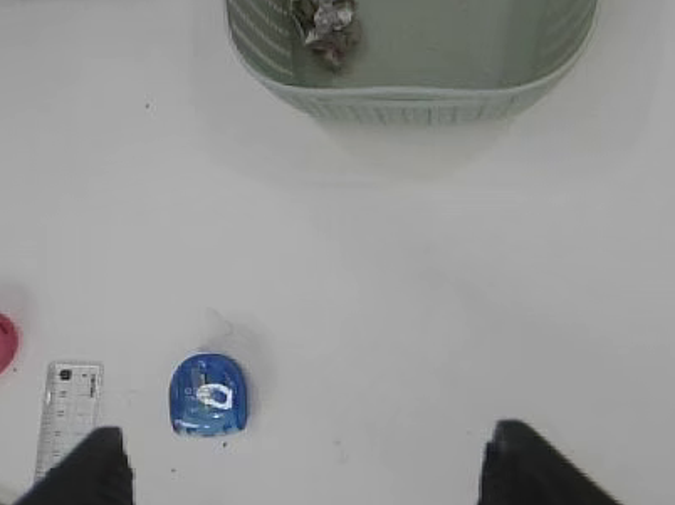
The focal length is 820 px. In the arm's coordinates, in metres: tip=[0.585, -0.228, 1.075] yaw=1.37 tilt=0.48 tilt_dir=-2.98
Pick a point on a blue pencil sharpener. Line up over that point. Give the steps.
Blue pencil sharpener: pixel (207, 398)
Where the gripper would land: (397, 337)
Gap right in the picture ≈ -0.091 m
Gap up in the picture ≈ -0.029 m
Picture right, in the arm's axes = (cos(yaw), sin(yaw)) = (cos(1.37), sin(1.37)) = (0.199, 0.980)
Picture up, in the arm's axes = (-sin(yaw), cos(yaw)) = (-0.980, 0.199)
Move = gap right * picture right + gap up * picture up = -0.091 * (0.199, 0.980) + (-0.029) * (-0.980, 0.199) = (0.010, -0.095) m
Goal = tip + move = (0.585, -0.228) + (0.010, -0.095) = (0.595, -0.323) m
Distance to move = sqrt(0.010^2 + (-0.095)^2) = 0.096 m
Lined up to begin with (within 0.02 m)? 0.096 >= 0.02, so no
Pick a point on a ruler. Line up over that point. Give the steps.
Ruler: pixel (73, 386)
Where the gripper would land: (397, 337)
Gap right in the picture ≈ -0.168 m
Gap up in the picture ≈ -0.026 m
Picture right, in the arm's axes = (cos(yaw), sin(yaw)) = (cos(1.37), sin(1.37)) = (0.199, 0.980)
Picture up, in the arm's axes = (-sin(yaw), cos(yaw)) = (-0.980, 0.199)
Move = gap right * picture right + gap up * picture up = -0.168 * (0.199, 0.980) + (-0.026) * (-0.980, 0.199) = (-0.008, -0.170) m
Goal = tip + move = (0.585, -0.228) + (-0.008, -0.170) = (0.577, -0.398) m
Distance to move = sqrt((-0.008)^2 + (-0.170)^2) = 0.170 m
Lined up to begin with (within 0.02 m)? 0.170 >= 0.02, so no
